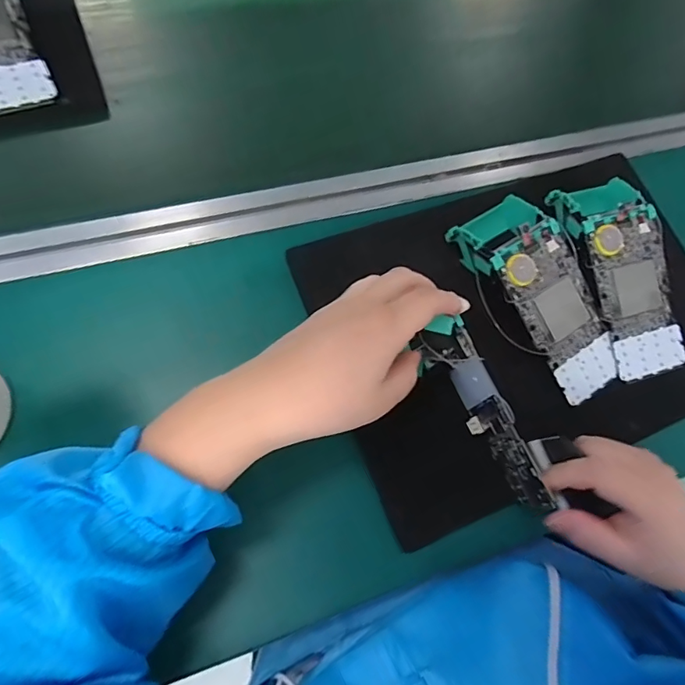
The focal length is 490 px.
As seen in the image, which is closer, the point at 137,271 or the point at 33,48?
the point at 137,271

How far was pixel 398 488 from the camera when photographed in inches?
15.82

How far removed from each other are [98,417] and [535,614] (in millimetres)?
340

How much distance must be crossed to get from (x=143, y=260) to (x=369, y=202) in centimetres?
20.1

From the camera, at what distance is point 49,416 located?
1.256ft

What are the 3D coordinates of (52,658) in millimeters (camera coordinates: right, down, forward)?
(-127, 140, 231)

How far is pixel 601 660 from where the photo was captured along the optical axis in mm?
259

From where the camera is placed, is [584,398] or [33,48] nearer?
[584,398]

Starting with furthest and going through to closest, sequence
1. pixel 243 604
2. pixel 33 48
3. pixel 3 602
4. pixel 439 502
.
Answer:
pixel 33 48
pixel 439 502
pixel 243 604
pixel 3 602

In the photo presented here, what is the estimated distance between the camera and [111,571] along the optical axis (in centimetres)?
23.9

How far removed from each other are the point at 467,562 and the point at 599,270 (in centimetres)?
24.7

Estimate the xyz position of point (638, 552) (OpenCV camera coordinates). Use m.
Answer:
(0.178, 0.126, 0.277)

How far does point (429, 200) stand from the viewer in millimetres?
437

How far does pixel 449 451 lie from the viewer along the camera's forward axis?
0.403m

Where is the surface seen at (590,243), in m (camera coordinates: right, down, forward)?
(0.202, -0.080, 0.377)

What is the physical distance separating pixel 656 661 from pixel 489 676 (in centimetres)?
11.9

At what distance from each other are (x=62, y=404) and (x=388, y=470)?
0.255 meters

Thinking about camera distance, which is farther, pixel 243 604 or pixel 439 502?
pixel 439 502

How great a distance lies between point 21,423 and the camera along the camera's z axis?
1.226 ft

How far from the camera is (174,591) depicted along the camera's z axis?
0.281 meters

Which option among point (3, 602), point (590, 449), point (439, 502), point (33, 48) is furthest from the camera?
point (33, 48)

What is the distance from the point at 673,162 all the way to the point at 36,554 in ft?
1.831

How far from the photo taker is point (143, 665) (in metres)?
0.270
